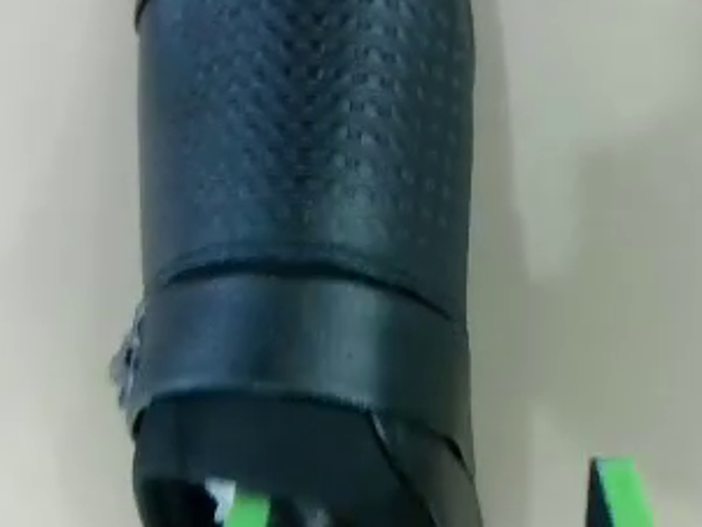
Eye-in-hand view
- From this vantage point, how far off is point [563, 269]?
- 21.9 cm
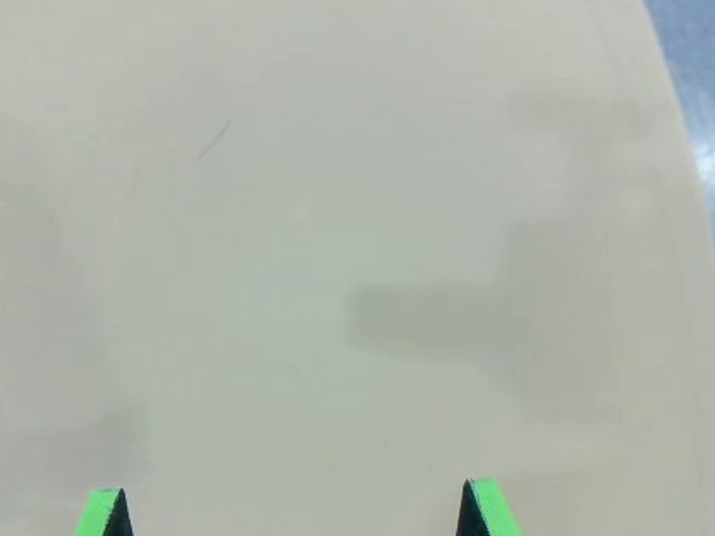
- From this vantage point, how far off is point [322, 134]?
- 32.9 cm
